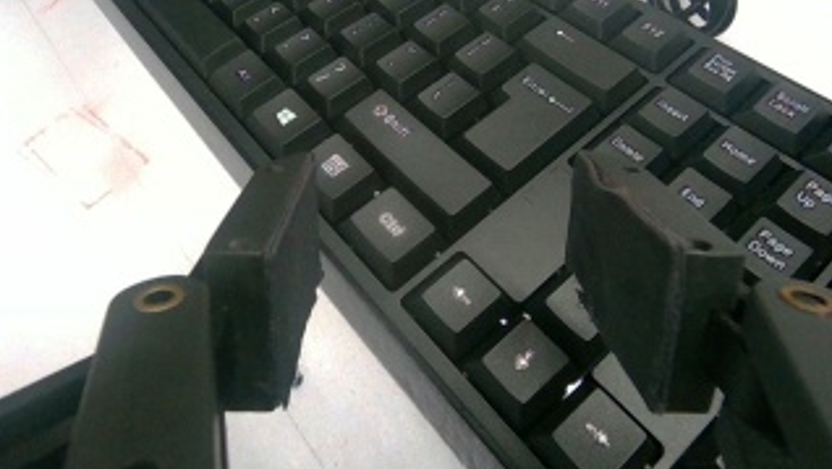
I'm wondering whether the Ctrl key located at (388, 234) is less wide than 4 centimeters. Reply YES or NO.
YES

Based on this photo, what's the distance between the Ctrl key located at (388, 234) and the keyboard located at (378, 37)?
6.9 centimeters

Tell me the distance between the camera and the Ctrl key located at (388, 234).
13.7 centimeters

